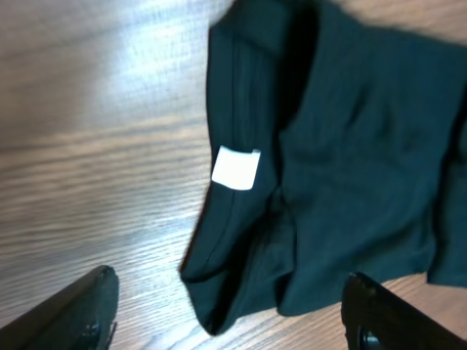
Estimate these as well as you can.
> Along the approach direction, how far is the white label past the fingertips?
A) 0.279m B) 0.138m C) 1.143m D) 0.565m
B
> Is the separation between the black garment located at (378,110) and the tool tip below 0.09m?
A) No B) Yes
A
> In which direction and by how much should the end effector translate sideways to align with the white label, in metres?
right 0.002m
